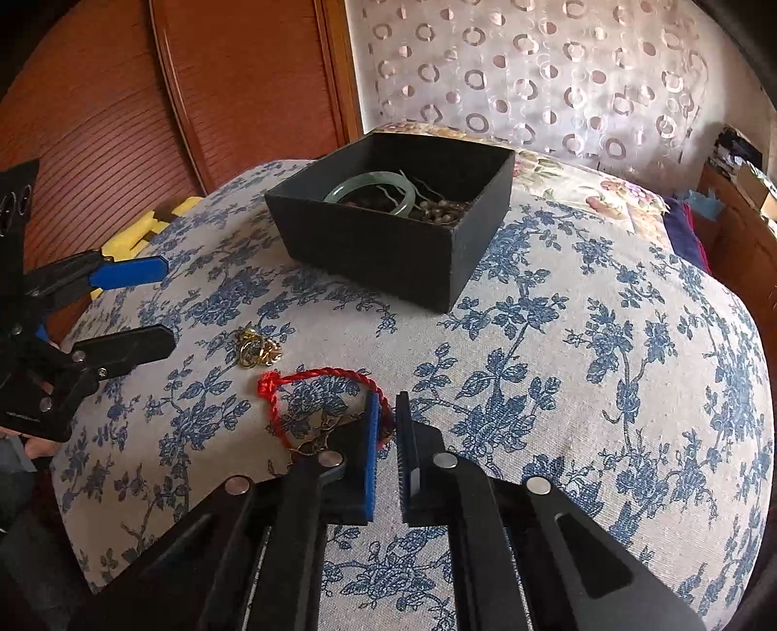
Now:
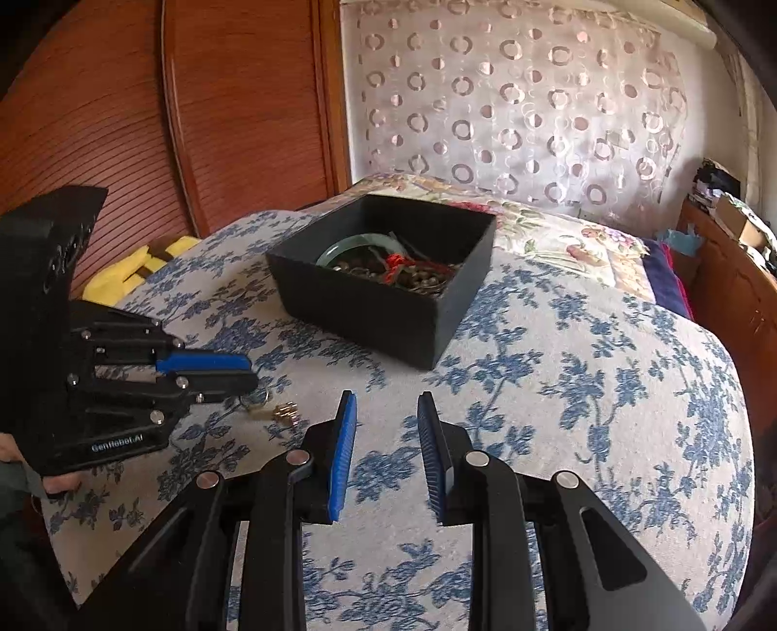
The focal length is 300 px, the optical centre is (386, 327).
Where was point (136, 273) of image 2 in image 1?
[143, 239]
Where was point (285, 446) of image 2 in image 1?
[287, 401]
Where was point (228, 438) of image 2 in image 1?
[229, 393]
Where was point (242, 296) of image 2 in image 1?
[245, 245]
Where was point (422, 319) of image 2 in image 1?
[435, 254]
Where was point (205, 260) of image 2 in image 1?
[209, 215]
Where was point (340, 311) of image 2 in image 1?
[346, 250]
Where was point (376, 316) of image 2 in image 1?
[384, 253]
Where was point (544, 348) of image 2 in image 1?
[569, 293]
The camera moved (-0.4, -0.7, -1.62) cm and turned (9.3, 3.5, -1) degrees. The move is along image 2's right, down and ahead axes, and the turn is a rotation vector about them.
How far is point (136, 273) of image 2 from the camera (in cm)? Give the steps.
Same point in image 1: (143, 239)
Lens distortion: too large to triangulate
Estimated depth ≈ 48.9 cm
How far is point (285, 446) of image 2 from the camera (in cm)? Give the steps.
Same point in image 1: (287, 401)
Lens distortion: too large to triangulate
Estimated depth ≈ 14.7 cm
